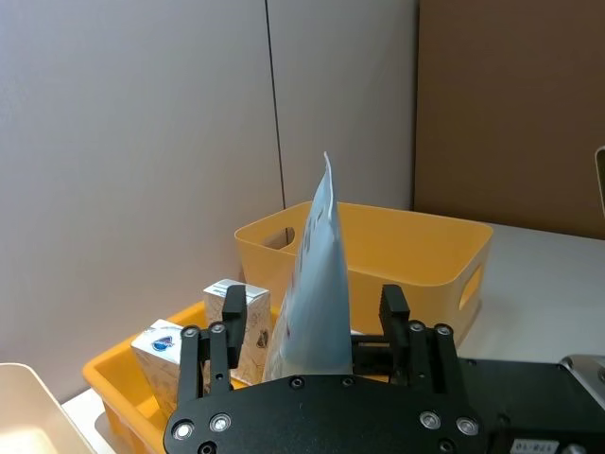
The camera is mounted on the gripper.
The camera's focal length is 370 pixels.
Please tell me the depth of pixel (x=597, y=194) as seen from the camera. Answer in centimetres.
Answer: 68.6 centimetres.
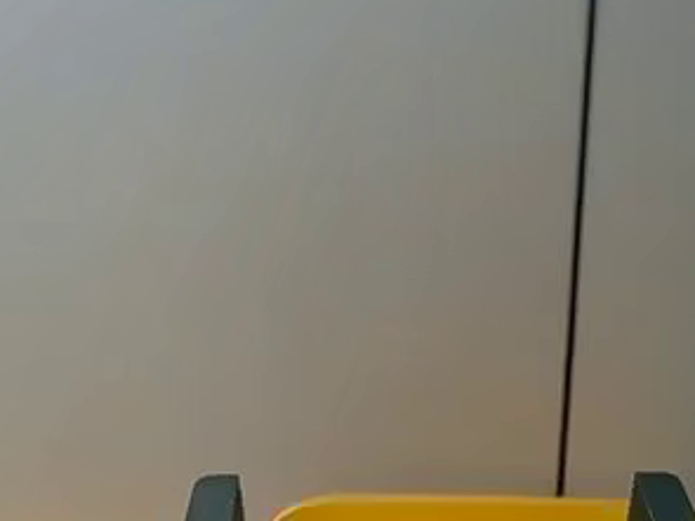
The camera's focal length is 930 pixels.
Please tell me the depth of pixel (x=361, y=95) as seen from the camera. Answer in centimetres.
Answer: 40.8 centimetres.
